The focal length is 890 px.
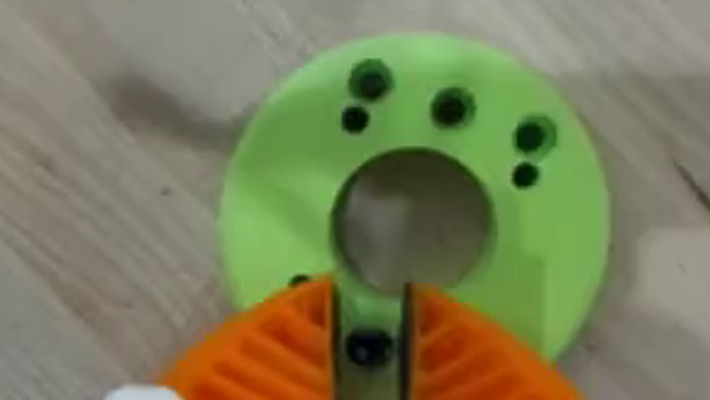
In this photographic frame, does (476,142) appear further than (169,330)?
No

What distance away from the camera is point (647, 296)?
0.222m

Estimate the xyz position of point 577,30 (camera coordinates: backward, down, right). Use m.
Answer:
(-0.222, -0.041, 0.054)

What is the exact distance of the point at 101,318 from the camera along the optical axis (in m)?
0.229

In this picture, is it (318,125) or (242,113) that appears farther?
(242,113)

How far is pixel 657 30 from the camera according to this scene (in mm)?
221

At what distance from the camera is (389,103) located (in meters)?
0.203

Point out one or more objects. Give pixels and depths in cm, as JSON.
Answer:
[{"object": "dark screw", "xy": [362, 350], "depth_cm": 21.2}, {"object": "bright green disc", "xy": [413, 208], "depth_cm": 22.0}]

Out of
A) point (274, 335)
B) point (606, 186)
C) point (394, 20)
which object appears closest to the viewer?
point (274, 335)

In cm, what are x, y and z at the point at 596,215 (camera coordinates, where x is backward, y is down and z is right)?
(-20.3, 0.4, 5.5)

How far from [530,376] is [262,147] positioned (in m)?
0.081

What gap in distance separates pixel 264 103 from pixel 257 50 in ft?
0.081

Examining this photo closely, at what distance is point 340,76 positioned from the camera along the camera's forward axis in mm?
205

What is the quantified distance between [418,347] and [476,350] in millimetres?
12

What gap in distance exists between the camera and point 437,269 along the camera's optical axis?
0.722ft

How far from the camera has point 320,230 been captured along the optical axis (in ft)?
0.672

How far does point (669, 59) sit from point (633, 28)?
0.012 meters

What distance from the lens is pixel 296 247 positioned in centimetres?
20.5
